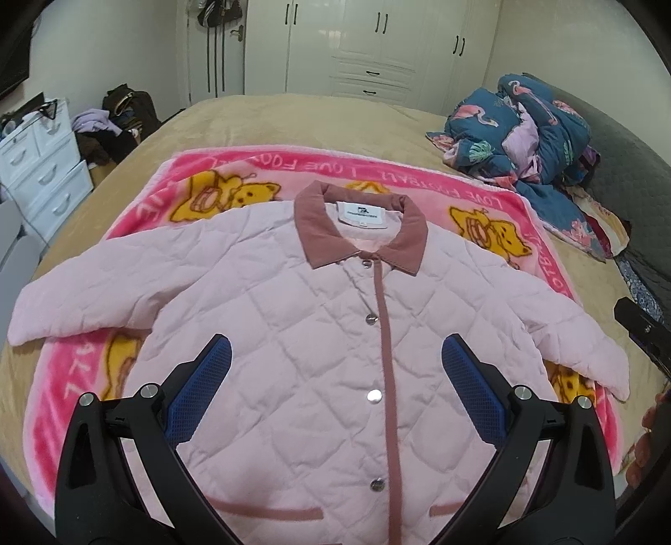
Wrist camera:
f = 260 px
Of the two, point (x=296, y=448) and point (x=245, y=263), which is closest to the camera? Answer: point (x=296, y=448)
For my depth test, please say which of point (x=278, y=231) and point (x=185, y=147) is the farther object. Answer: point (x=185, y=147)
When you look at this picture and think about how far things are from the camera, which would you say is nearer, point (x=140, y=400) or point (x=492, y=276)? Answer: point (x=140, y=400)
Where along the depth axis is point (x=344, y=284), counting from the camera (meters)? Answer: about 0.347 metres
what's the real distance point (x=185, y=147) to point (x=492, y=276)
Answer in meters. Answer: about 0.889 metres
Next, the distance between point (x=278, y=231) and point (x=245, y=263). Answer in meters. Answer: about 0.077 metres
